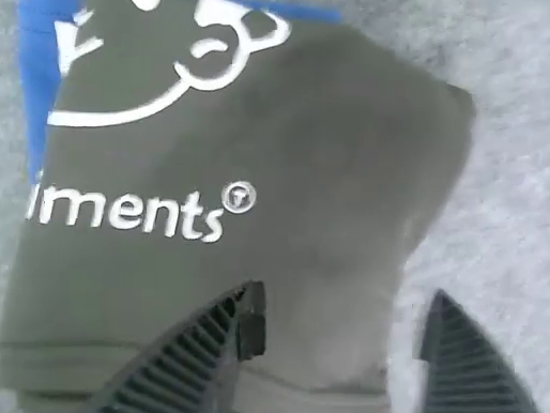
### Looking at this photo, what's the depth of the spot at pixel [466, 39], in centimeters? No need to be exact. Answer in a sentence.
The camera sees the spot at pixel [466, 39] at a depth of 25 cm.

### For this image, determine the depth of the spot at pixel [243, 293]. [centimeters] No need to be exact. Answer in a sentence.
From the look of it, the spot at pixel [243, 293] is 13 cm from the camera.

### The spot at pixel [536, 66] and the spot at pixel [32, 92]: which is further from the camera? Answer in a sentence.
Of the pair the spot at pixel [536, 66] and the spot at pixel [32, 92], the one farther out is the spot at pixel [536, 66].

